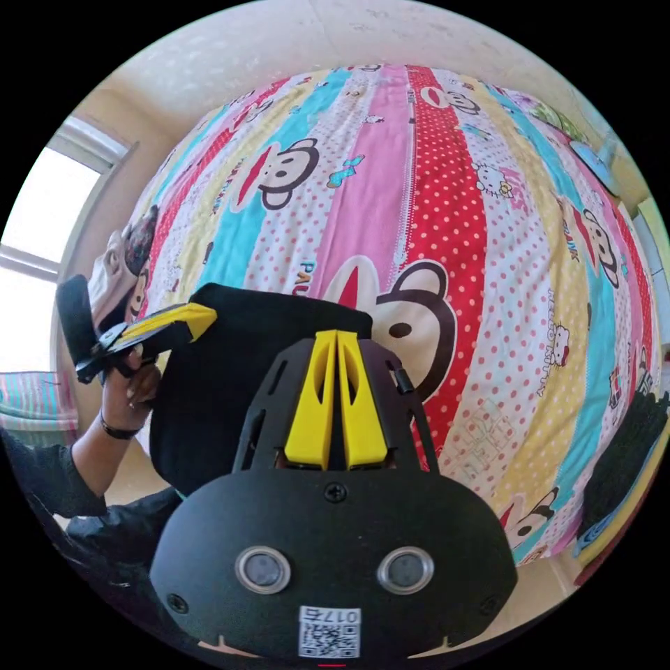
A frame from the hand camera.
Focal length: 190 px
depth of the spot at pixel 468,290 (cm) = 18.5
measured depth of the spot at pixel 262,179 (cm) = 27.0
depth to the spot at pixel 254,262 (cm) = 25.7
camera-nearest of the spot at pixel 212,225 and the spot at pixel 479,350 = spot at pixel 479,350
the spot at pixel 479,350 to the spot at pixel 468,290 straight line (cm) = 6.7
